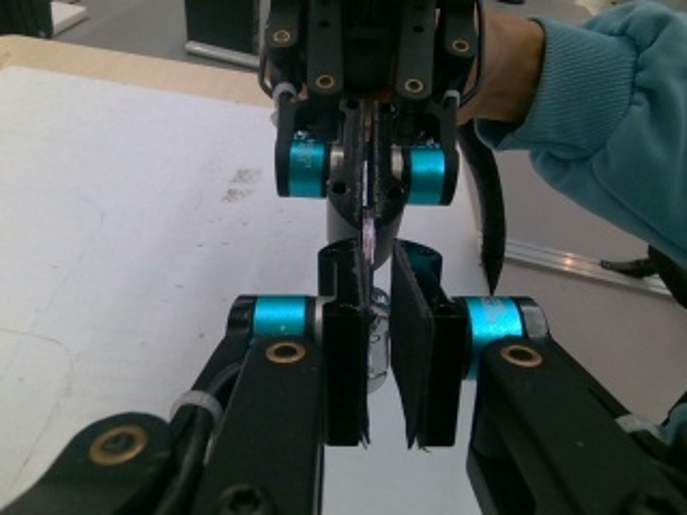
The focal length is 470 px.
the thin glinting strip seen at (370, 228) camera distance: 4.6 inches.
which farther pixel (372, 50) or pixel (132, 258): Pixel (132, 258).
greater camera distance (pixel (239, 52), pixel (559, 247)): Pixel (239, 52).
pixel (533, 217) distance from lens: 64.1 inches.
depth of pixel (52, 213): 13.9 inches.
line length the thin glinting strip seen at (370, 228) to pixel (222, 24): 86.5 inches.
